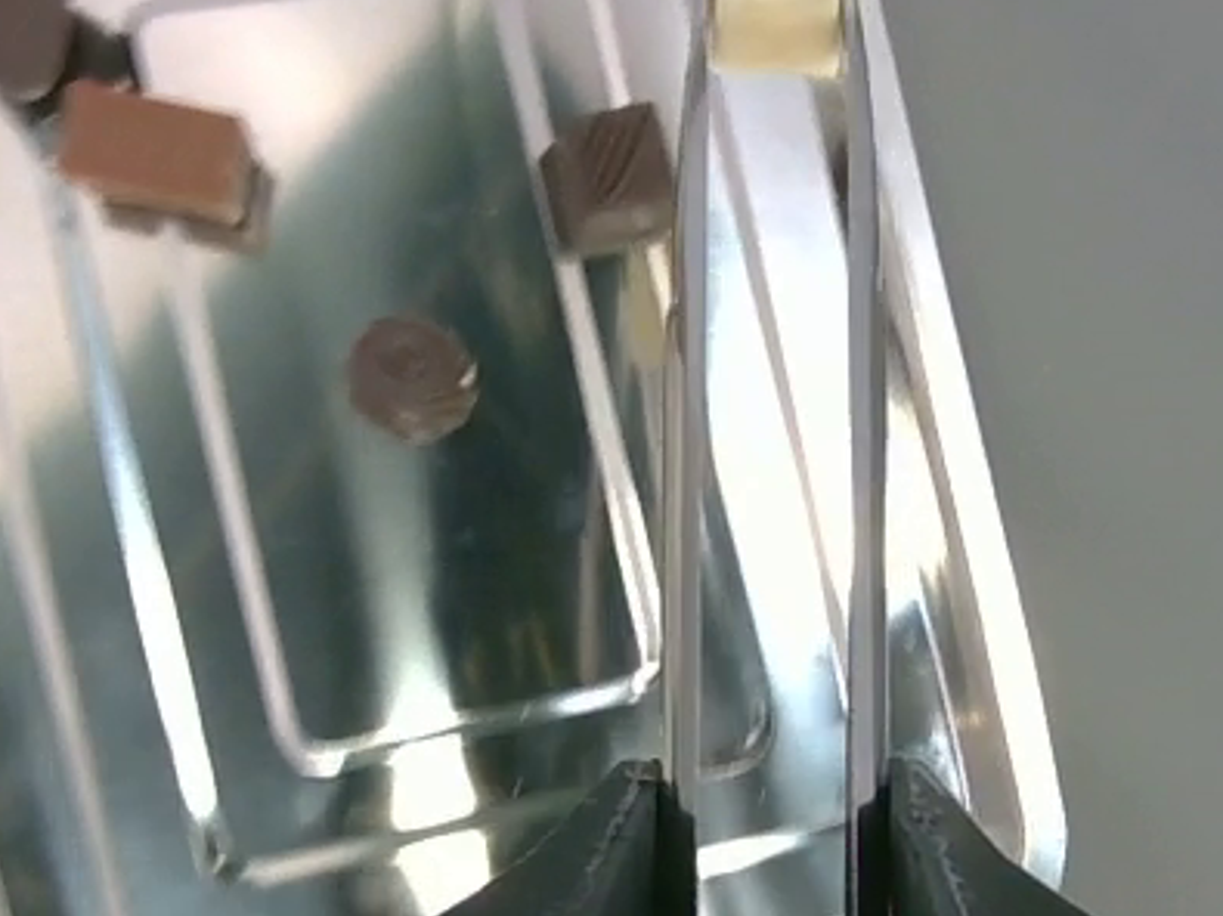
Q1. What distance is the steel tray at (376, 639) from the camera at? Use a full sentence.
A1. From where the picture was taken, the steel tray at (376, 639) is about 28 cm away.

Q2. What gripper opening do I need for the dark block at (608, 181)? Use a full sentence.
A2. The real-world width of the dark block at (608, 181) is close to 3 cm.

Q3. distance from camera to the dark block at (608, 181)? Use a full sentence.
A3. From the viewpoint of this photo, the dark block at (608, 181) is 28 cm away.

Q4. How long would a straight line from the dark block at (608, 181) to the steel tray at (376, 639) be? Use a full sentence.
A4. The straight-line distance between the dark block at (608, 181) and the steel tray at (376, 639) is 12 cm.

